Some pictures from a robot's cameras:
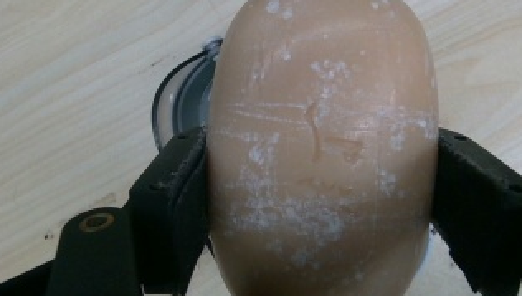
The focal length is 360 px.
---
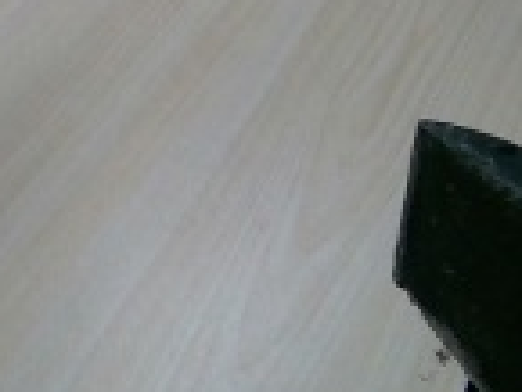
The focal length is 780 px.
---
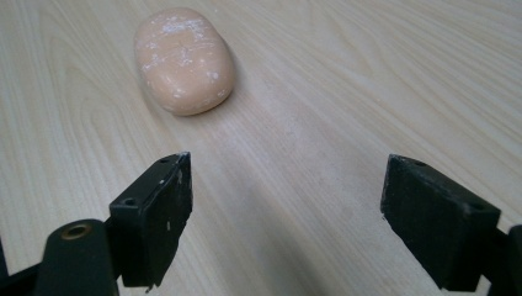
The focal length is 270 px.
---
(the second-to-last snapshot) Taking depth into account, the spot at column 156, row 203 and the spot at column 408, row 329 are 92 mm apart.
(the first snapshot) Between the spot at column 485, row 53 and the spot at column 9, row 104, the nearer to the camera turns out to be the spot at column 485, row 53.
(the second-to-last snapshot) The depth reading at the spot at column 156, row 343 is 216 mm.
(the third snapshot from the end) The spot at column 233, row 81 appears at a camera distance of 78 mm.
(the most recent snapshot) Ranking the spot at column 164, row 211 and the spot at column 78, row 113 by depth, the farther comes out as the spot at column 78, row 113.
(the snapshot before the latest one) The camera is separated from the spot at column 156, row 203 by 229 mm.
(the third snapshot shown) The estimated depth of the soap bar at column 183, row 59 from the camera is 162 mm.
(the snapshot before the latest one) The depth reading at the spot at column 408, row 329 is 267 mm.
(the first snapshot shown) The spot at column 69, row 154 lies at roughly 219 mm from the camera.
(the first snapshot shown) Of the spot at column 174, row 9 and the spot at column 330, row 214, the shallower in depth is the spot at column 330, row 214.
